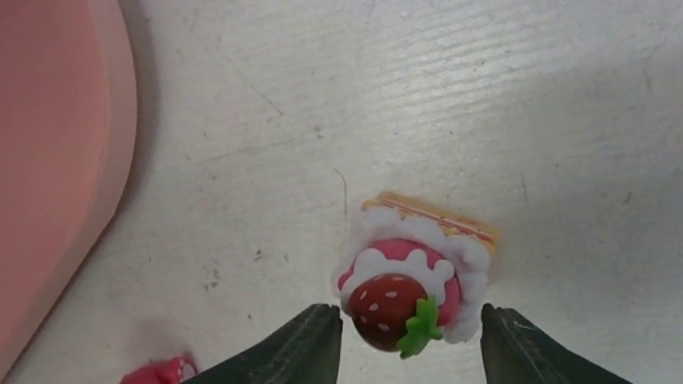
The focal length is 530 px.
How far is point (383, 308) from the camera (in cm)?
13.6
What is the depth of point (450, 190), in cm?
19.5
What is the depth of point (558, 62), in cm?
17.8
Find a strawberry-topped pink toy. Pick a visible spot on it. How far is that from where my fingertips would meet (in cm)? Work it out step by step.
Where the fingertips would meet: pixel (403, 293), depth ≈ 14.9 cm
Strawberry-topped pink toy: pixel (406, 284), depth ≈ 13.8 cm
Forward = object depth - fingertip depth = 13.8 - 14.9 = -1.1 cm
Right of the fingertips ≈ 0.1 cm
Down from the fingertips ≈ -0.4 cm
Total distance = √(forward² + right² + down²) = √((-1.1)² + 0.1² + (-0.4)²) = 1.2 cm
